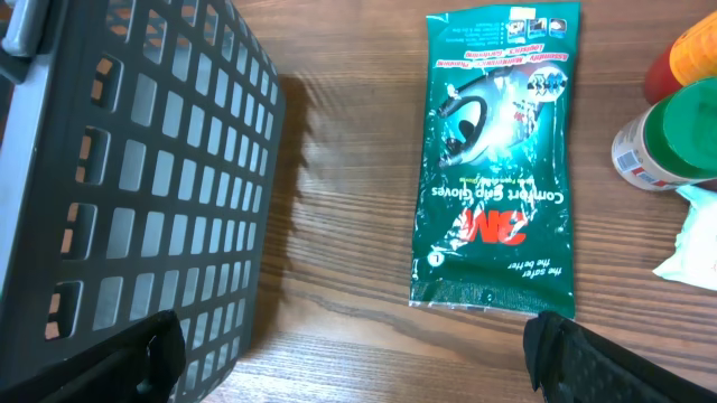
Is the point at <201, 230> nearer than 20 cm to the camera or not?
Answer: No.
Of the point at <513, 366> and the point at <317, 48>, which has the smaller depth?
Answer: The nearer one is the point at <513, 366>.
what is distance of the point at <560, 284> to the camera
Answer: About 31.2 cm.
Is the point at <202, 65> farther from the camera than the point at <267, 264>, or is it the other way around?
Answer: The point at <267, 264> is more distant.
How far into the scene is the point at <557, 259>, counting from the camera?
Answer: The camera is 31.4 cm from the point at <557, 259>.
